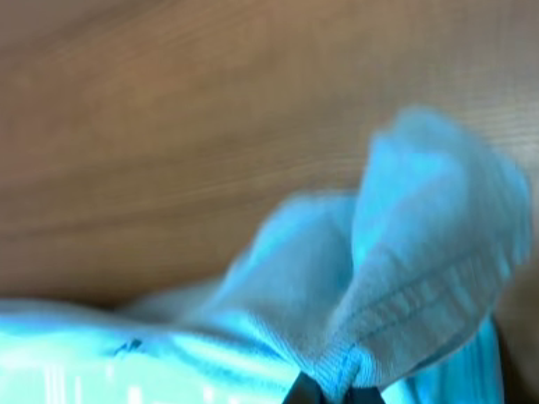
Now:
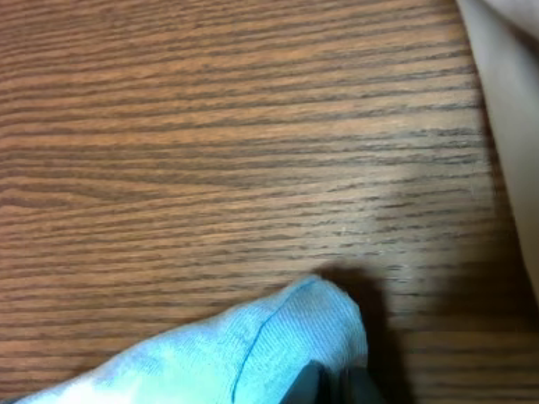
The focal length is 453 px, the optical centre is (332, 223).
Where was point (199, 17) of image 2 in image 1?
[436, 96]
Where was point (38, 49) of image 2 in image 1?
[335, 115]
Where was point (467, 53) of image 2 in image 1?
out of view
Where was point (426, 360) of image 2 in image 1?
out of view
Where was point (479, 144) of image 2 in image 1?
out of view
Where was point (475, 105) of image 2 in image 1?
out of view
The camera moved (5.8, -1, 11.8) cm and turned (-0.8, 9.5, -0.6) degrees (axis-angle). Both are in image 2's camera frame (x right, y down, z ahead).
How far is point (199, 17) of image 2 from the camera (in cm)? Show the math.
Same point in image 1: (436, 96)
Lens distortion: small
Without the rotation = (436, 96) rotated by (0.8, -9.5, 0.6) degrees = (361, 93)
Shift in x = 361 - 199 = 162 px
Pixels from centre = 361 - 332 = 29 px
Depth = (focal length · move right - pixels from centre · move ahead) / shift = (453 · 5.8 - 29 · 11.8) / 162 = (2627.4 - 342.2) / 162 = 2285.2 / 162 = 14.1 cm
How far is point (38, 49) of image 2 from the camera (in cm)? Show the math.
Same point in image 1: (335, 115)
Lens distortion: small
Without the rotation = (335, 115) rotated by (0.8, -9.5, 0.6) degrees = (260, 107)
Shift in x = 260 - 38 = 222 px
Pixels from centre = 260 - 332 = -72 px
Depth = (focal length · move right - pixels from centre · move ahead) / shift = (453 · 5.8 - (-72) · 11.8) / 222 = (2627.4 - (-849.6)) / 222 = 3477 / 222 = 15.7 cm
